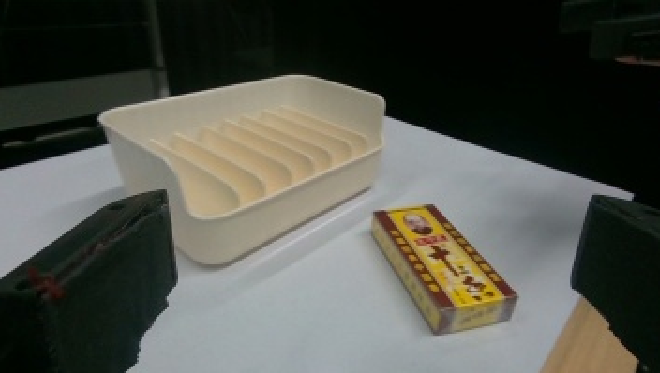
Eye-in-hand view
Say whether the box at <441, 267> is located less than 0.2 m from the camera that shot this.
Nope.
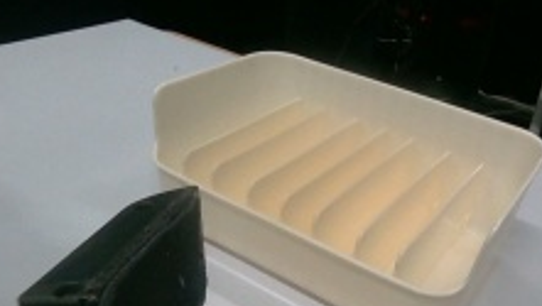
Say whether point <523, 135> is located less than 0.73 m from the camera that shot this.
Yep.
